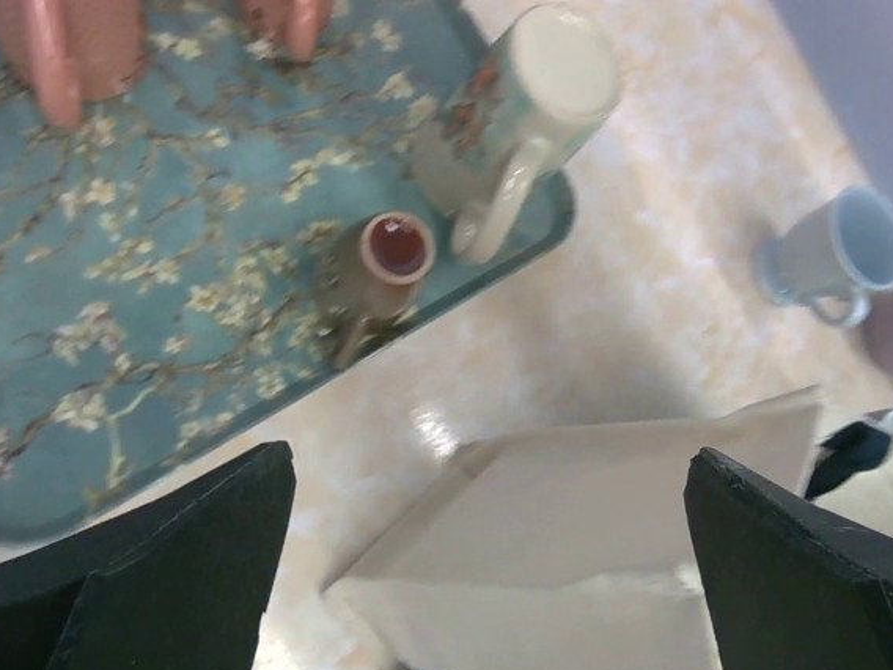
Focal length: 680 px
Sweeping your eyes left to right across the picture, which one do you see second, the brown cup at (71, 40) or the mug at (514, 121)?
The mug
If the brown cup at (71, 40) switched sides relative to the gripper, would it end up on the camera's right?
Yes
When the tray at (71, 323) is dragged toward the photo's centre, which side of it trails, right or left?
Left
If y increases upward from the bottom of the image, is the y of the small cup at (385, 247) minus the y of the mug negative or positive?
Negative
